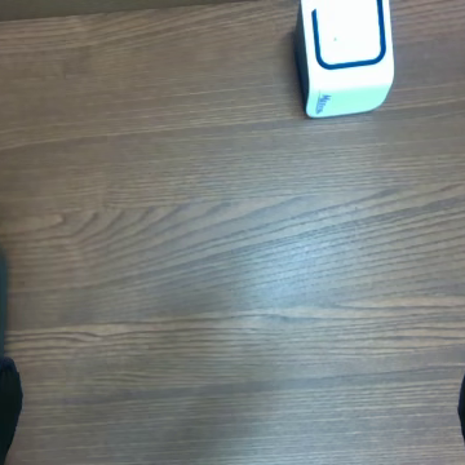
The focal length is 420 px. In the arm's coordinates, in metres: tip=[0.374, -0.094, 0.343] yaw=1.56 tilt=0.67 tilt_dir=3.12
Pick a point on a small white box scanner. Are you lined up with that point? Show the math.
Small white box scanner: at (344, 26)
Spot straight below the gripper: (229, 339)
Offset right in the picture ≈ 0.114 m
Offset up in the picture ≈ 0.312 m
Picture right, in the arm's axes = (cos(yaw), sin(yaw)) = (cos(1.56), sin(1.56)) = (0.011, 1.000)
Picture up, in the arm's axes = (-sin(yaw), cos(yaw)) = (-1.000, 0.011)
Move = offset right × picture right + offset up × picture up = 0.114 × (0.011, 1.000) + 0.312 × (-1.000, 0.011) = (-0.311, 0.117) m
New position = tip + move = (0.374, -0.094) + (-0.311, 0.117) = (0.063, 0.023) m
Distance to move = √((-0.311)² + 0.117²) = 0.332 m
Lined up (within 0.02 m)? 0.332 ≥ 0.02, so no
